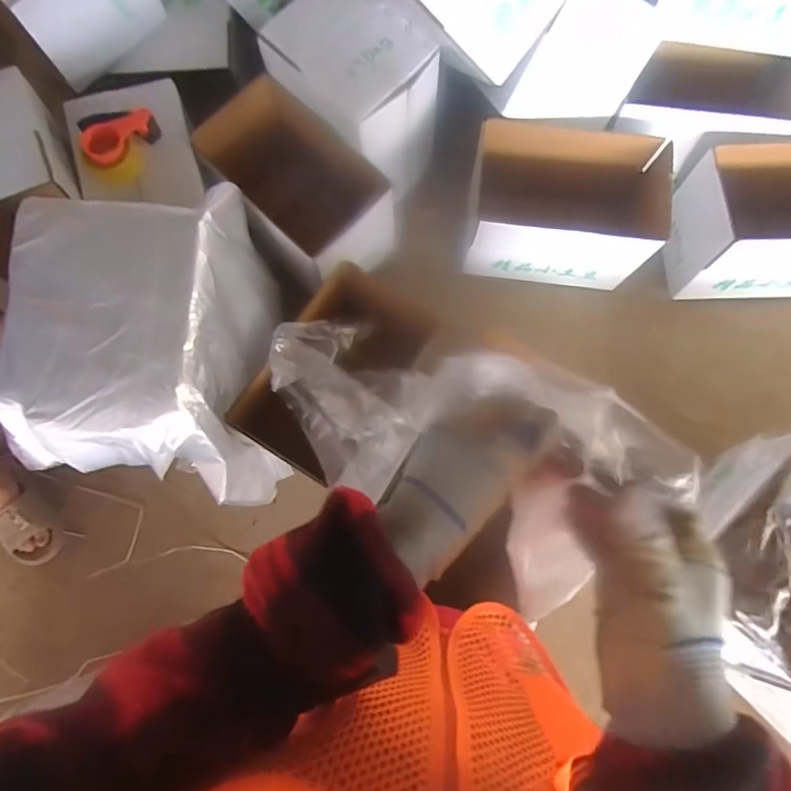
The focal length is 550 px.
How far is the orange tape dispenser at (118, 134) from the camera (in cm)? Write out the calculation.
Opposite edges: (80, 136), (160, 136)
Actual size ≈ 16.7 cm
Size in the image = 160 − 80 = 80 px
Depth = focal length × actual size ÷ size in the image = 550 × 16.7 ÷ 80 = 114.8 cm
